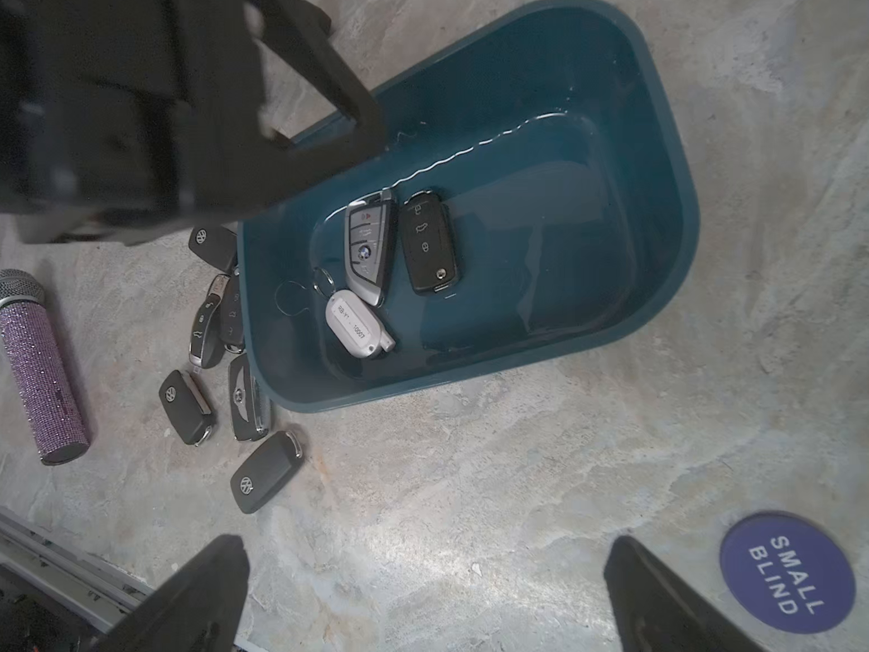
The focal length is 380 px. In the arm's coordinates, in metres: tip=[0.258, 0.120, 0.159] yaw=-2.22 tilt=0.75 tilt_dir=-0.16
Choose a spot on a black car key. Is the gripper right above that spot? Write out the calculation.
Black car key: at (429, 241)
Spot straight below the gripper: (524, 464)
Error right in the picture ~ -0.052 m
Error up in the picture ~ 0.133 m
Picture right, in the arm's axes = (cos(yaw), sin(yaw)) = (cos(-2.22), sin(-2.22)) = (-0.605, -0.797)
Picture up, in the arm's axes = (-sin(yaw), cos(yaw)) = (0.797, -0.605)
Move = error right * picture right + error up * picture up = -0.052 * (-0.605, -0.797) + 0.133 * (0.797, -0.605) = (0.137, -0.039) m
New position = tip + move = (0.258, 0.120) + (0.137, -0.039) = (0.395, 0.081) m
Length of the move = sqrt(0.137**2 + (-0.039)**2) = 0.142 m
Lined up (within 0.02 m)? 0.142 >= 0.02, so no
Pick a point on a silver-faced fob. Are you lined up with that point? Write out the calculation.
Silver-faced fob: at (368, 249)
Spot straight below the gripper: (524, 464)
Error right in the picture ~ -0.102 m
Error up in the picture ~ 0.136 m
Picture right, in the arm's axes = (cos(yaw), sin(yaw)) = (cos(-2.22), sin(-2.22)) = (-0.605, -0.797)
Picture up, in the arm's axes = (-sin(yaw), cos(yaw)) = (0.797, -0.605)
Move = error right * picture right + error up * picture up = -0.102 * (-0.605, -0.797) + 0.136 * (0.797, -0.605) = (0.170, -0.001) m
New position = tip + move = (0.258, 0.120) + (0.170, -0.001) = (0.428, 0.119) m
Length of the move = sqrt(0.170**2 + (-0.001)**2) = 0.170 m
Lined up (within 0.02 m)? 0.170 >= 0.02, so no
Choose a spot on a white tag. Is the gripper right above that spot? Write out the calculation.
White tag: at (356, 323)
Spot straight below the gripper: (524, 464)
Error right in the picture ~ -0.112 m
Error up in the picture ~ 0.086 m
Picture right, in the arm's axes = (cos(yaw), sin(yaw)) = (cos(-2.22), sin(-2.22)) = (-0.605, -0.797)
Picture up, in the arm's axes = (-sin(yaw), cos(yaw)) = (0.797, -0.605)
Move = error right * picture right + error up * picture up = -0.112 * (-0.605, -0.797) + 0.086 * (0.797, -0.605) = (0.136, 0.037) m
New position = tip + move = (0.258, 0.120) + (0.136, 0.037) = (0.394, 0.157) m
Length of the move = sqrt(0.136**2 + 0.037**2) = 0.141 m
Lined up (within 0.02 m)? 0.141 >= 0.02, so no
